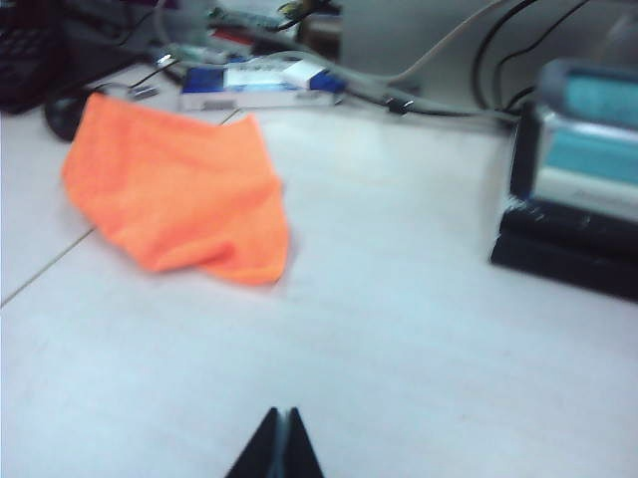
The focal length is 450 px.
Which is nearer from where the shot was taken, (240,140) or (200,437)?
(200,437)

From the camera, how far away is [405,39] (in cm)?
55.5

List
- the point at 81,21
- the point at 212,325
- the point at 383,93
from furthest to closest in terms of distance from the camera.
the point at 81,21
the point at 383,93
the point at 212,325

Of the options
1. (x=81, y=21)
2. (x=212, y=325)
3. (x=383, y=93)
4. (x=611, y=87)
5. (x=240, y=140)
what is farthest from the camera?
(x=81, y=21)

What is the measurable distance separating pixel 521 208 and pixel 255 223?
0.21m

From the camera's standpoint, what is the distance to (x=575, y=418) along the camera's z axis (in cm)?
26.8

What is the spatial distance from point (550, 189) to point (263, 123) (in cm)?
33.0

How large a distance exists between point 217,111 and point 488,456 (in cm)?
47.8

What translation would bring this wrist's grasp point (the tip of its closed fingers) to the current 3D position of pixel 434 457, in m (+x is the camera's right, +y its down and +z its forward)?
(0.069, 0.083, 0.153)

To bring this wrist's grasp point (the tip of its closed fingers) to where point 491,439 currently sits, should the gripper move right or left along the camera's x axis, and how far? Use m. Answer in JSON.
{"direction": "right", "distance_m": 0.103}

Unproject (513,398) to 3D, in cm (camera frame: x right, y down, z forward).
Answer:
(11.5, 9.8, 27.7)

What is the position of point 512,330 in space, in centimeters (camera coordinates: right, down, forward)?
(13.1, 6.5, 31.7)

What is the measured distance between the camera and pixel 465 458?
9.79 inches

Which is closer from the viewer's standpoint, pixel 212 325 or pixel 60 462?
pixel 60 462

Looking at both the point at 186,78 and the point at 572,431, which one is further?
the point at 186,78

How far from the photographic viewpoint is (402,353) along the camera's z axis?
0.984 ft

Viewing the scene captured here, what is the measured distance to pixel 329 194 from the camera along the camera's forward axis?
0.44 metres

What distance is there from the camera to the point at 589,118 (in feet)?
1.13

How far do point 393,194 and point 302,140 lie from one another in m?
0.14

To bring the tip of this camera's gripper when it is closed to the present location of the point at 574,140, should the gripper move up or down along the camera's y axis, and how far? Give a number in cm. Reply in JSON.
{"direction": "up", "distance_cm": 10.8}

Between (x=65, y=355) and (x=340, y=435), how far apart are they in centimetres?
18.3

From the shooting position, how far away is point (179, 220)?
0.36 meters

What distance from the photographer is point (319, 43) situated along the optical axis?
2.139 feet

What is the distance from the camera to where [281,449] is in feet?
0.81

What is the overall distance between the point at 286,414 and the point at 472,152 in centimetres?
36.0

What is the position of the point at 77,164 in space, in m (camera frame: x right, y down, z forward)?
(-0.210, -0.062, 0.387)

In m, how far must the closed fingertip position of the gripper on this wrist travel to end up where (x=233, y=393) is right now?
0.19
